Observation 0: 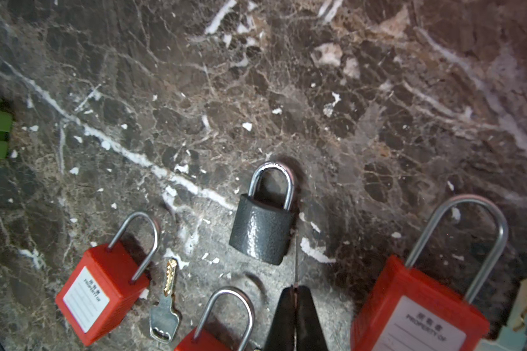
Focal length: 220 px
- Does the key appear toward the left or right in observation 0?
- left
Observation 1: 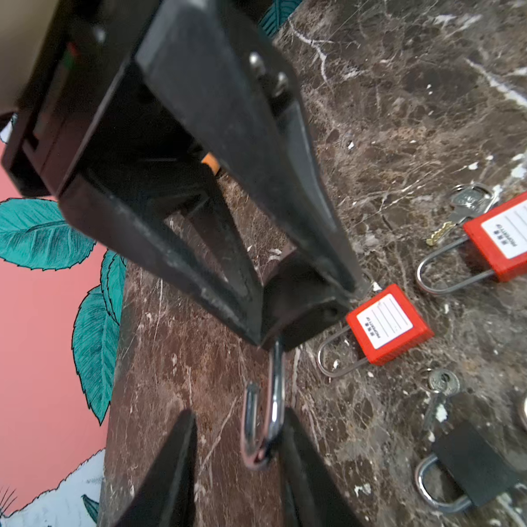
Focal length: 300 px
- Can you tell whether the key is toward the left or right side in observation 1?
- right
